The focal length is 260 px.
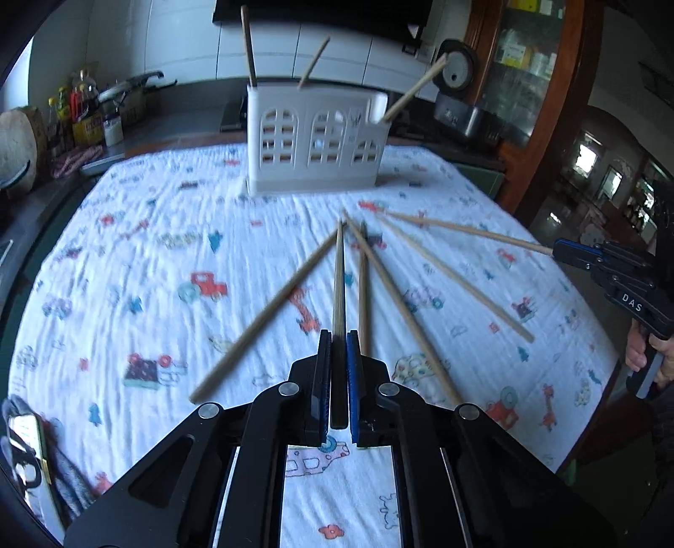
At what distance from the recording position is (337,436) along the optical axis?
0.471 ft

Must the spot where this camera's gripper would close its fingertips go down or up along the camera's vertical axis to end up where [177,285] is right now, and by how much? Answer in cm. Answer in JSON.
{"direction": "up", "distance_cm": 2.3}

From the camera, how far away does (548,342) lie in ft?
0.725

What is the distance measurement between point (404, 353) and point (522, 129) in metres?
1.266

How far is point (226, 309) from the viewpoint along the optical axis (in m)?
0.196

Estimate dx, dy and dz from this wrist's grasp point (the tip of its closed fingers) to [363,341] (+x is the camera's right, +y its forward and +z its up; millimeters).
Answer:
(18, 63, -18)

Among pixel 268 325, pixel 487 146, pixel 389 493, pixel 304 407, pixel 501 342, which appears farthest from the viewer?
pixel 487 146

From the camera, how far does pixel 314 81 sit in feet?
3.000

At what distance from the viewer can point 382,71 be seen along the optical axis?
94.8cm

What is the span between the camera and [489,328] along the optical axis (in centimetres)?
22.5

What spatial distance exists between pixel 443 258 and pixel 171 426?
1.016ft

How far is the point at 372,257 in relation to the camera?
259 millimetres

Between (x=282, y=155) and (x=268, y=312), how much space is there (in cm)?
20.3

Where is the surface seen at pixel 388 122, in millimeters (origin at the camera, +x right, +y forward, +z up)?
(67, 314, 208)

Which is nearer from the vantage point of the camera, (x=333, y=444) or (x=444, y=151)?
(x=333, y=444)

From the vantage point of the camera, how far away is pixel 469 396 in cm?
17.2

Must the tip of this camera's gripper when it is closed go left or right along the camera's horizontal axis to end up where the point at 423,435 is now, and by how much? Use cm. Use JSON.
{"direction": "right", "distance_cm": 2.3}

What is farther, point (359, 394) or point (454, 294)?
point (454, 294)

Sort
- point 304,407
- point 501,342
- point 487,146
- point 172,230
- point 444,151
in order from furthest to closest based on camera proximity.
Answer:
point 487,146 > point 444,151 > point 172,230 > point 501,342 > point 304,407

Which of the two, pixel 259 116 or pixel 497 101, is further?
pixel 497 101

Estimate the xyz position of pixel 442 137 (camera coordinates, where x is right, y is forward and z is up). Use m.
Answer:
(0.423, 0.915, 0.559)

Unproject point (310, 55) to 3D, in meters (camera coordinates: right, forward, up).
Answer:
(-0.127, 0.816, 0.924)

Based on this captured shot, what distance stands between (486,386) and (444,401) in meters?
0.046

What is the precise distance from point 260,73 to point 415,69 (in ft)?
2.457

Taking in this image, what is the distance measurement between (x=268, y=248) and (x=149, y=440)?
0.673ft

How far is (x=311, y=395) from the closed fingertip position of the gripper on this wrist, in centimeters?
5.3

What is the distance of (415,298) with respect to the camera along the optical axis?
0.237 m
